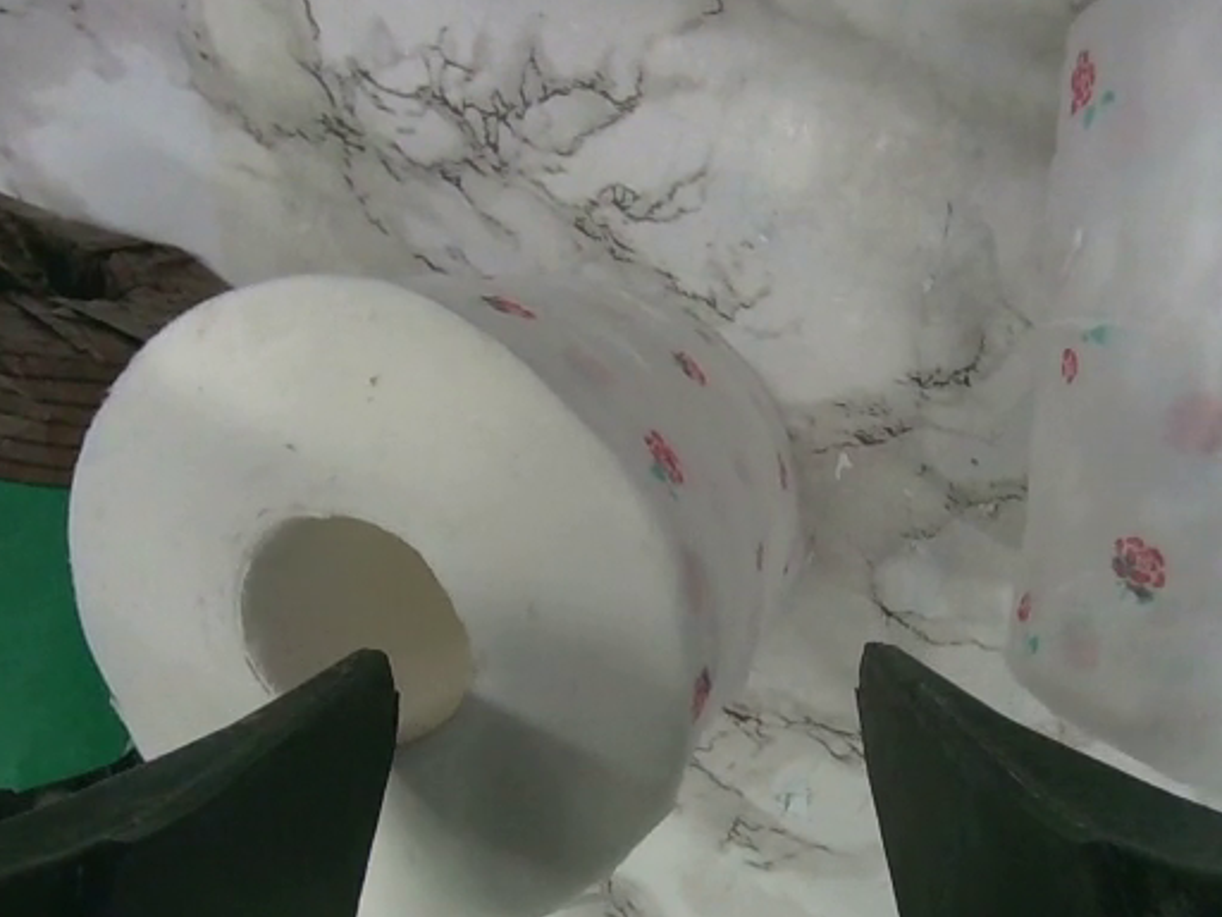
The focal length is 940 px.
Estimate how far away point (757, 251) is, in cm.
22.5
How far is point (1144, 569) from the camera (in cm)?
13.8
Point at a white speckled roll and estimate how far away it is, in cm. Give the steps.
Position in the image: (449, 564)
Endpoints: (158, 334), (692, 748)
Apparent size = sqrt((692 - 158)^2 + (748 - 334)^2) = 676 px
Real size: about 10.2 cm
Distance from the camera = focal length * real size / apparent size = 940 * 10.2 / 676 = 14.2 cm
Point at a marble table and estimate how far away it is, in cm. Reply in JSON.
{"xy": [609, 111], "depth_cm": 22.7}
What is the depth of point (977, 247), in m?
0.212
